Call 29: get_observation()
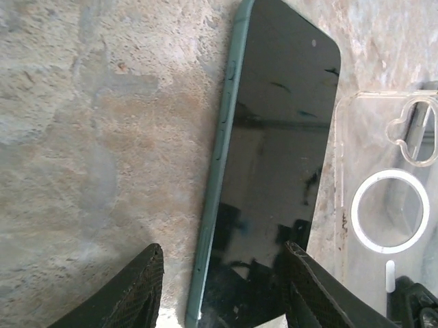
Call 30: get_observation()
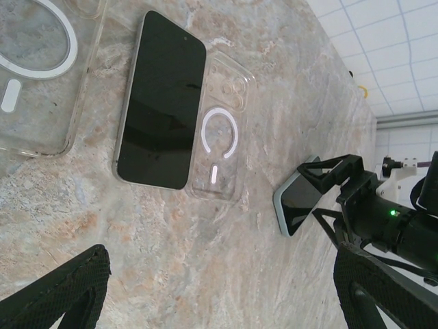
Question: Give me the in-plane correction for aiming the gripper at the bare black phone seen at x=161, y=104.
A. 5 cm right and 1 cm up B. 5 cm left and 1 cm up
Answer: B

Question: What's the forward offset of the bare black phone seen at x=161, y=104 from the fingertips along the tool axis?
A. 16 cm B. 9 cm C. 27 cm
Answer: A

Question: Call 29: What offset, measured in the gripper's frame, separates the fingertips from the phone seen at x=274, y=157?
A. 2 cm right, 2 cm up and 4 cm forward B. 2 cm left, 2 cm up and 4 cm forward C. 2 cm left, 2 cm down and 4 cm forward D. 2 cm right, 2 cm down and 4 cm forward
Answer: A

